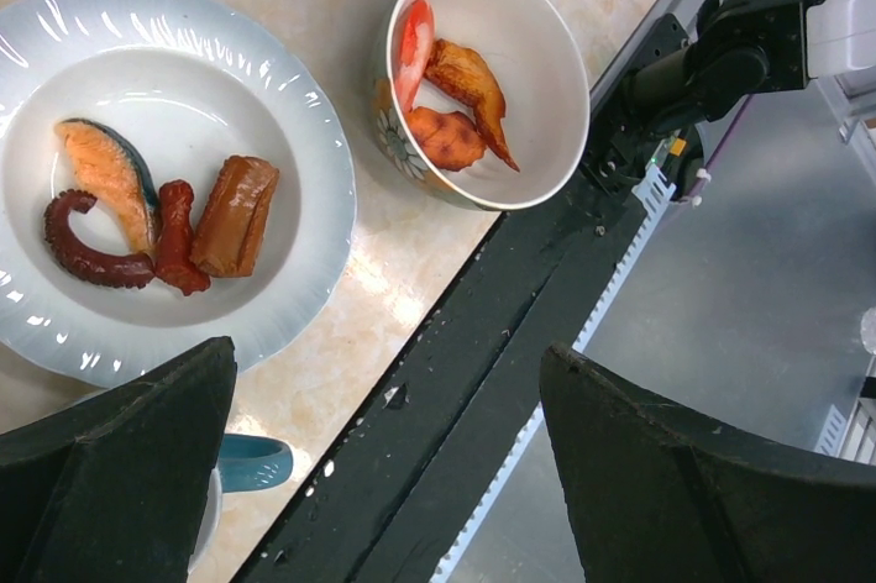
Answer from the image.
<question>Counting everything to the gripper's left as seen by the camera, is the blue-handled mug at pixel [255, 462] one of the things counted? Answer in JSON.</question>
<answer>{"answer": "yes"}</answer>
<question>A card covers exactly one half of the image, left or right. Which half must it be if the blue-handled mug is showing? Answer in JSON.</question>
<answer>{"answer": "right"}</answer>
<question>If this photo were printed as a transparency, would the white plate at pixel [145, 61] appear on the left or right when viewed face-up? Answer in JSON.</question>
<answer>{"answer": "left"}</answer>
